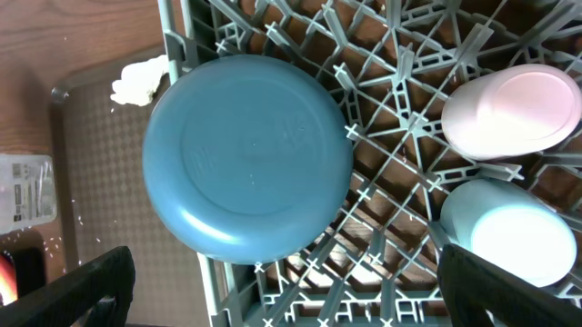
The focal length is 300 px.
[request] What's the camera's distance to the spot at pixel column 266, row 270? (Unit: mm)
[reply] 365 millimetres
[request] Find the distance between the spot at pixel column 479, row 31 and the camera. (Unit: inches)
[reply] 8.4 inches
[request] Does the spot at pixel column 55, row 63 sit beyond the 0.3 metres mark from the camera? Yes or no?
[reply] Yes
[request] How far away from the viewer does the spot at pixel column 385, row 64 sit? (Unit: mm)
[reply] 303 millimetres
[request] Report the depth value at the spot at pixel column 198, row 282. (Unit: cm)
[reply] 40.3 centimetres
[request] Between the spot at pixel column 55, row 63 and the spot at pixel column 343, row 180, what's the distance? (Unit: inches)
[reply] 20.8 inches
